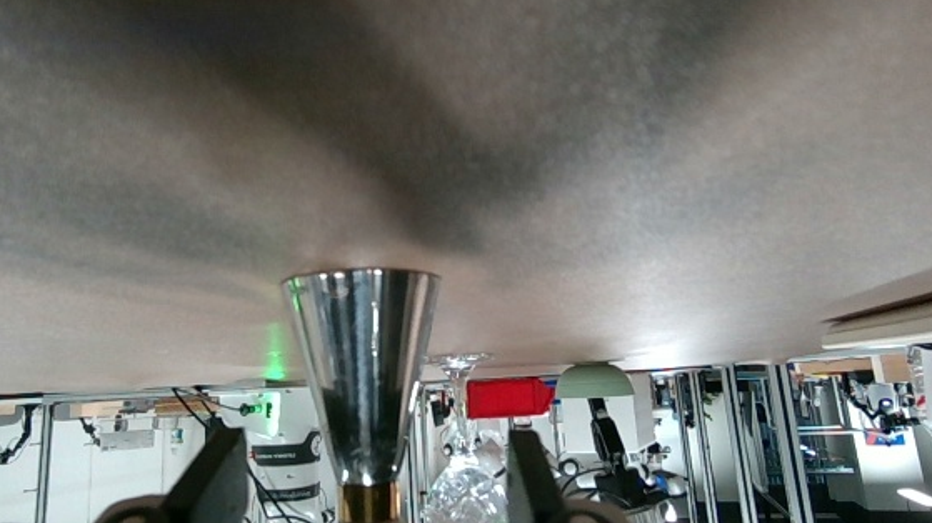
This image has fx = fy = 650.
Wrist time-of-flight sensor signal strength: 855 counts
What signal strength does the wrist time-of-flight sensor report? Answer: 855 counts
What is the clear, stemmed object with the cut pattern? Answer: It is a stemmed drinking glass.
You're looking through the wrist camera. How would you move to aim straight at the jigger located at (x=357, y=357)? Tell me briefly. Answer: Roughly 0.1 inches left and 1.4 inches up.
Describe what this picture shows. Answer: An upside-down view from a gripper shows a shiny metal jigger, a stemmed glass, a red object and a green dome-shaped item on a table, with lab equipment and metal frames behind them.
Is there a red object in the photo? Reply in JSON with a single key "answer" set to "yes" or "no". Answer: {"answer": "yes"}
